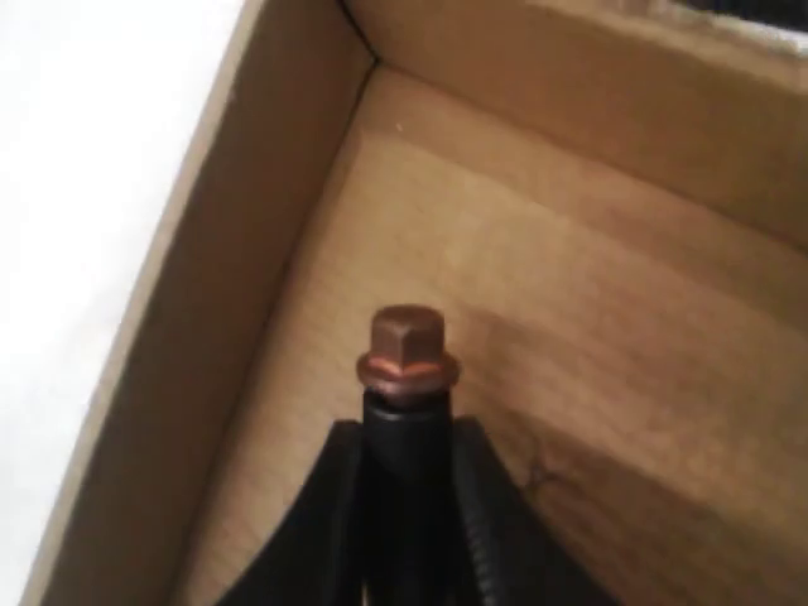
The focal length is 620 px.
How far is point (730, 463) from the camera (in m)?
0.13
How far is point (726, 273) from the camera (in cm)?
13.5
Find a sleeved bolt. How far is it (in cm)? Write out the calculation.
Position in the image: (407, 347)
Endpoints: (391, 306), (417, 401)
Apparent span = sqrt((417 - 391)^2 + (401 - 306)^2) = 98 px
Actual span ≈ 1.6 cm
Depth = focal length * actual span / apparent span = 620 * 1.6 / 98 = 10.1 cm
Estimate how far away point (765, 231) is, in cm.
13.3
